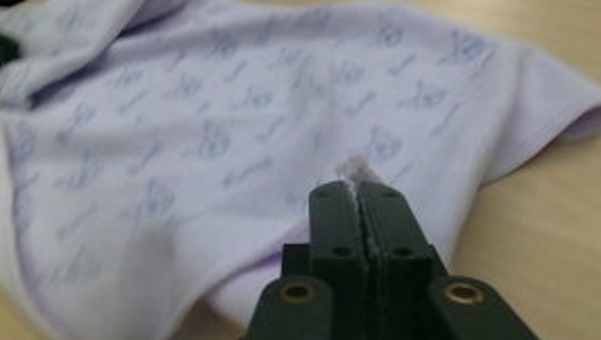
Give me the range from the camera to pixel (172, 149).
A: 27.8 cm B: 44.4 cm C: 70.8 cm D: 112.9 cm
A
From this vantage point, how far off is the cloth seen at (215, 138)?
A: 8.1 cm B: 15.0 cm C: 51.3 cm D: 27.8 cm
D
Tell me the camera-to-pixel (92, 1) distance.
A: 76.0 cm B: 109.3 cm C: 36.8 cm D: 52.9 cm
C
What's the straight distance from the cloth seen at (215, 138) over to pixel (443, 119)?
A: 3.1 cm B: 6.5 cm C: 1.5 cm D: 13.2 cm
D
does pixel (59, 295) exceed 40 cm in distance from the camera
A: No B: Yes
A
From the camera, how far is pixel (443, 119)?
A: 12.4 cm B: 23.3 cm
B
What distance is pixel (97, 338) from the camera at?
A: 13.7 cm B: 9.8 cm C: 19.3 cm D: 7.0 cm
C
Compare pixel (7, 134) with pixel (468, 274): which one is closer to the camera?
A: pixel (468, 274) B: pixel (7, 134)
A
